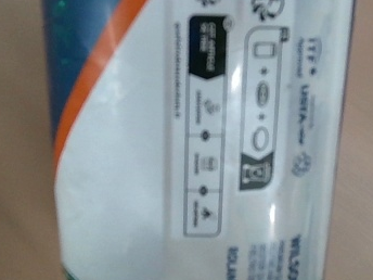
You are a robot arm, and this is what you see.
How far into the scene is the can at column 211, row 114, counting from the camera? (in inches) 3.2 in
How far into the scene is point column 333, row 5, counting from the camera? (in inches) 3.3 in
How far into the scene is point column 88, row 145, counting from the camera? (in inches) 3.5 in
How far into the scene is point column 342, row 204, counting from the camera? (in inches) 12.4 in
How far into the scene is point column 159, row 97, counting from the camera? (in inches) 3.2 in
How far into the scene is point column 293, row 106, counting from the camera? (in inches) 3.3 in
